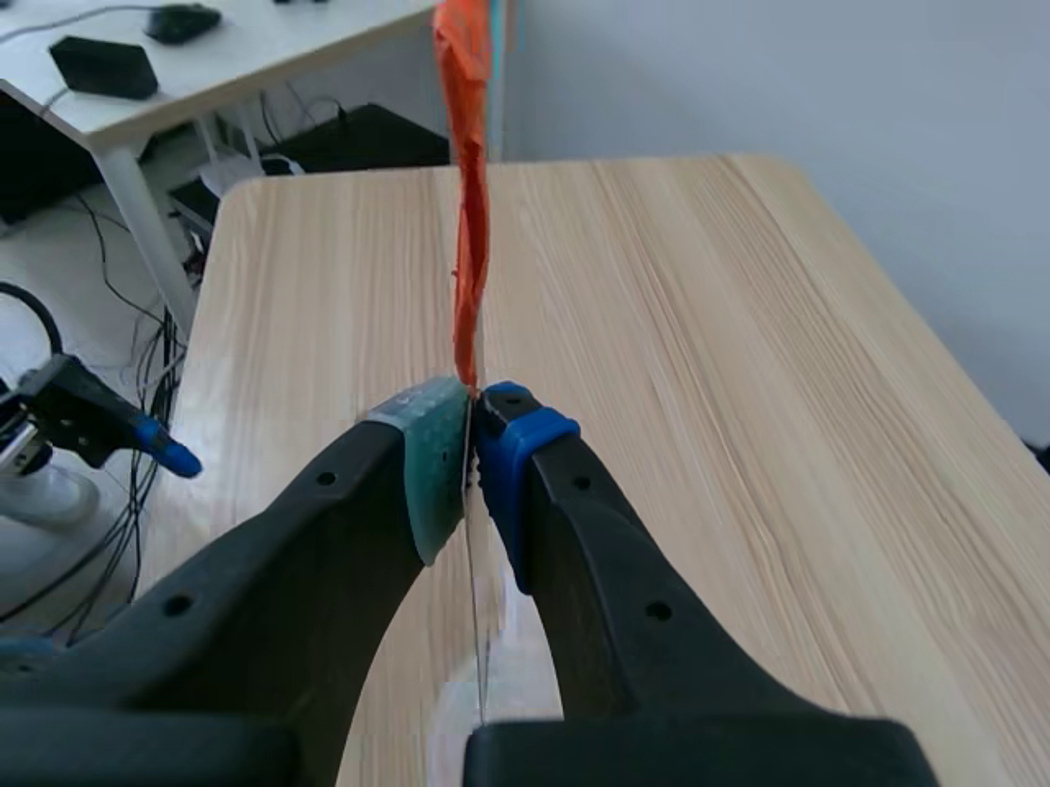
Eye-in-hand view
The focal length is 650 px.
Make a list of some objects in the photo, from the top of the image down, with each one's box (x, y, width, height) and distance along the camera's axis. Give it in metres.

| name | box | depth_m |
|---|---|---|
| white desk | [0, 0, 436, 333] | 0.836 |
| black box | [49, 36, 110, 64] | 0.710 |

